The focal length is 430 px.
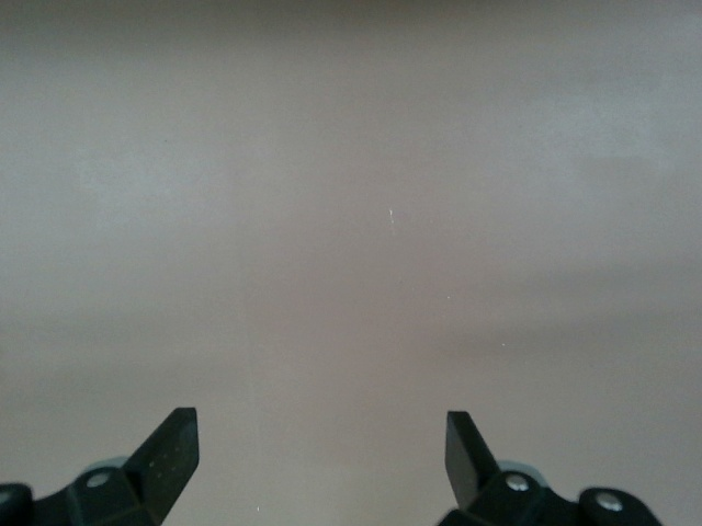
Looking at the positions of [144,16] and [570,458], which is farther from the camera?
[570,458]

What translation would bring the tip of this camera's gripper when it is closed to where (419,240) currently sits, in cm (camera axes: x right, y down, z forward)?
(9.8, -9.2, 40.2)

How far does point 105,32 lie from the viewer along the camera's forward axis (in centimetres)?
53.8

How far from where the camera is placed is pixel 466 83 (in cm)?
53.8

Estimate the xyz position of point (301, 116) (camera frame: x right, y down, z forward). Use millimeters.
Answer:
(-68, -191, 547)

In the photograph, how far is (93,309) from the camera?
58.6cm

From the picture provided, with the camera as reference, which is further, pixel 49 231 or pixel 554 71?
pixel 49 231

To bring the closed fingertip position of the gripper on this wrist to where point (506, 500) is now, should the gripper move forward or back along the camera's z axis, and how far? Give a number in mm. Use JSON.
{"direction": "back", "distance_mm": 66}

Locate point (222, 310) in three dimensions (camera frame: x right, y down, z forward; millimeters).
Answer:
(-181, 63, 583)

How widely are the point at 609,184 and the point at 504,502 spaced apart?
0.567 metres

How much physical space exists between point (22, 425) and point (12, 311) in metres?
0.169

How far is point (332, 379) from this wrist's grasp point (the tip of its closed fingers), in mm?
441

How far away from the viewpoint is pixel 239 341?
1.929ft

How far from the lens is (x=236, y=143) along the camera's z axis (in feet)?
1.815

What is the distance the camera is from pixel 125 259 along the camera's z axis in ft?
1.891

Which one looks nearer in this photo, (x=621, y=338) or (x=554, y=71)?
(x=554, y=71)

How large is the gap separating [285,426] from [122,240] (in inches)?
13.52

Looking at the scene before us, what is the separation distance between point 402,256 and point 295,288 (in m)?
0.150

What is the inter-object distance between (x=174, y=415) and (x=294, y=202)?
444 mm

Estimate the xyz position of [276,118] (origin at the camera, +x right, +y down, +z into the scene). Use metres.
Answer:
(-0.099, -0.189, 0.548)

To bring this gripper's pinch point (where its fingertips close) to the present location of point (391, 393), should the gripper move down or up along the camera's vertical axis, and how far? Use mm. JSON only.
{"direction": "down", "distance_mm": 121}

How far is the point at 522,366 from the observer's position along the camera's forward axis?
0.585 m

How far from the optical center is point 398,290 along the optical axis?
574mm

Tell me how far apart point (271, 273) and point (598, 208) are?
17.41 inches

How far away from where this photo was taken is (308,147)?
55.2 centimetres
